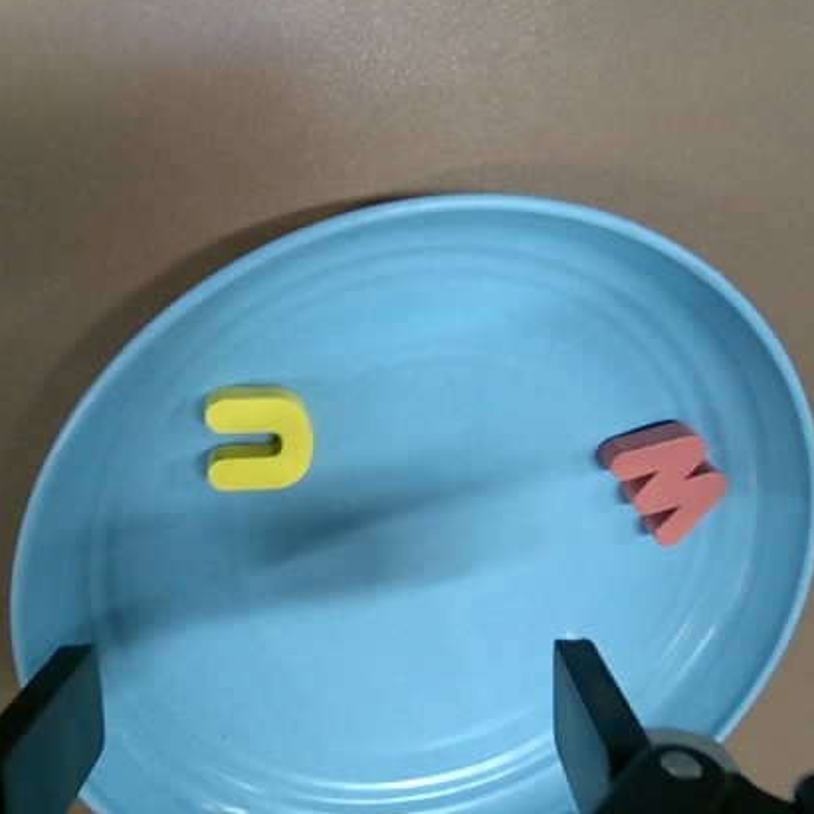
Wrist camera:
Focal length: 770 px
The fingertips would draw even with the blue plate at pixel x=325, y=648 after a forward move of 4.1 centimeters.
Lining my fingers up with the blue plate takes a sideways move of 0.4 centimeters to the left.
